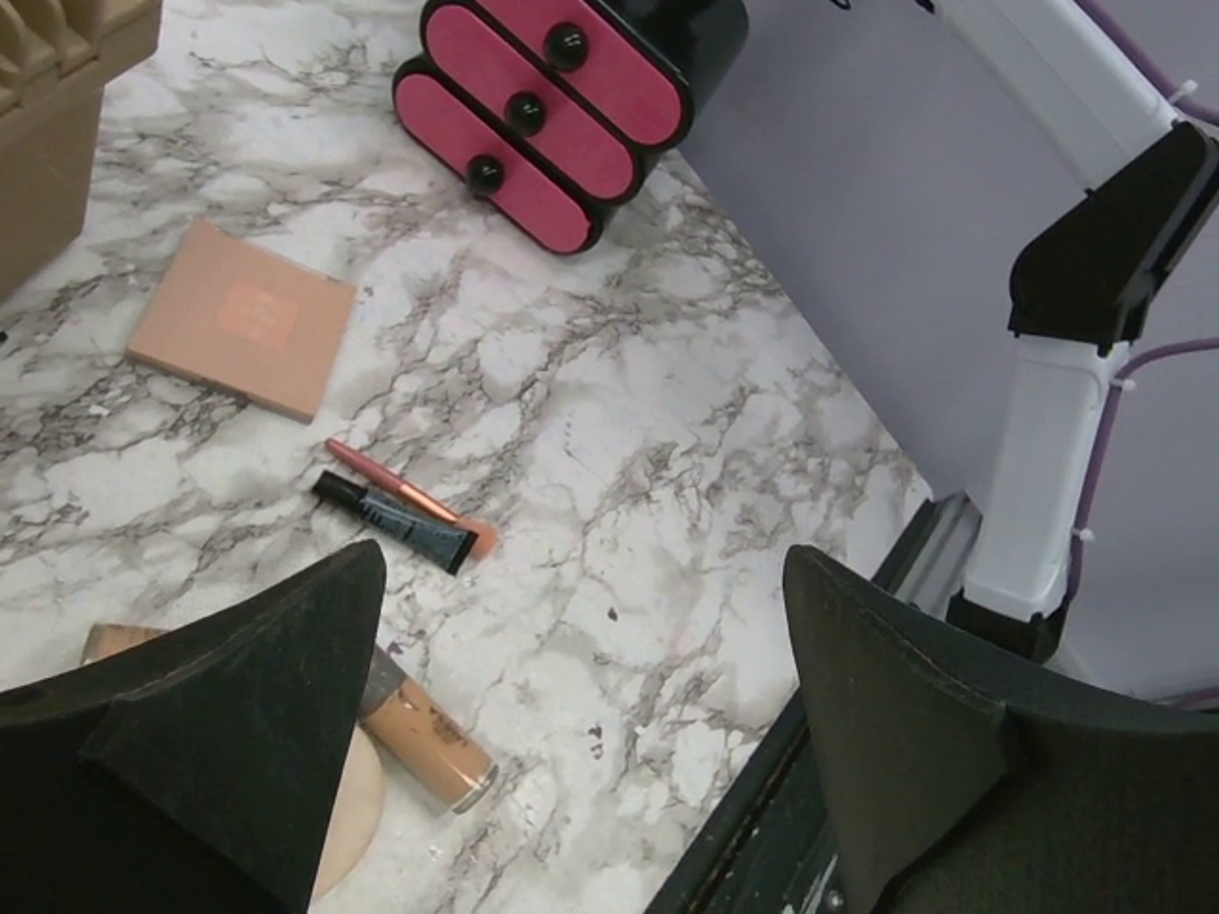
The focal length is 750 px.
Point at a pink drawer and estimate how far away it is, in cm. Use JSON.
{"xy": [467, 48], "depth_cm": 52.8}
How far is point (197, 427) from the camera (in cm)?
40.6
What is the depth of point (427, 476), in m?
0.474
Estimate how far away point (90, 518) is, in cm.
35.9
